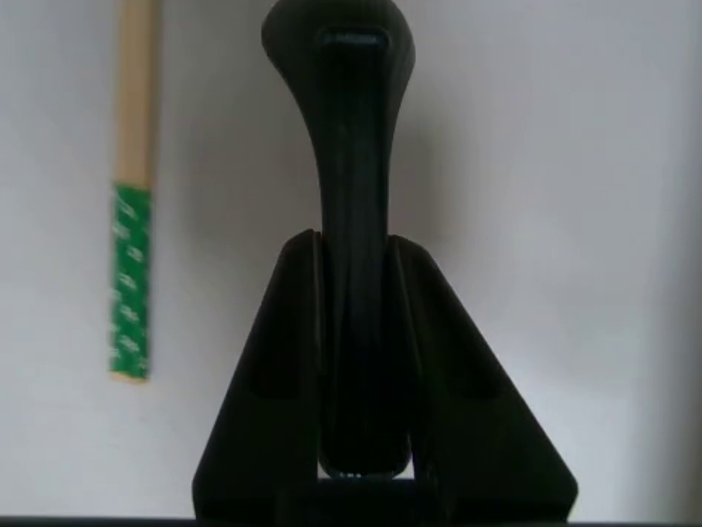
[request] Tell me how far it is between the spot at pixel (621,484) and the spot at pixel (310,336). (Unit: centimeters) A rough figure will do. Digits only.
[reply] 15
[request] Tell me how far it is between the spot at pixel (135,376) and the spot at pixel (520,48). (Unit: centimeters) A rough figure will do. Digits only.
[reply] 17
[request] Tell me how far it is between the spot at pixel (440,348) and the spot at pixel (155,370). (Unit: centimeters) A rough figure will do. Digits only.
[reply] 12
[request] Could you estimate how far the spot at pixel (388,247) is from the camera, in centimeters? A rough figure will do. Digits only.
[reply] 11
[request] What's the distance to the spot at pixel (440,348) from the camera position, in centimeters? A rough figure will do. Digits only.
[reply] 9
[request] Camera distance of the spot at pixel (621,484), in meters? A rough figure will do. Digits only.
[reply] 0.18
